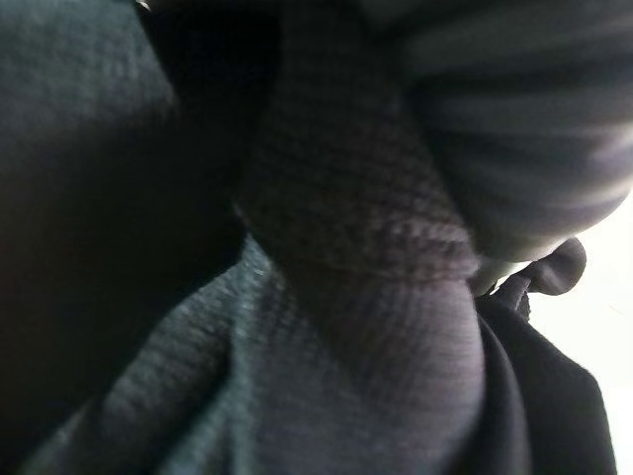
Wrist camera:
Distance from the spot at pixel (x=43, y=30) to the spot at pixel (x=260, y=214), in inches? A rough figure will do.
Close to 2 inches.
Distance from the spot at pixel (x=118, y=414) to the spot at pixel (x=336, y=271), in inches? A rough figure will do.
Close to 2 inches.
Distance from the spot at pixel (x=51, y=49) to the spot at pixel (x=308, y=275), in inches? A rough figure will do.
Close to 3 inches.
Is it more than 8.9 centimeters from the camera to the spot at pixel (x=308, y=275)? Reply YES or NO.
NO
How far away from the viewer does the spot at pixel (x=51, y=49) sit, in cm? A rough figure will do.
Looks like 6 centimeters.
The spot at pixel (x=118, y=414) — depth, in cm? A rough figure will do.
It's 6 centimeters away.
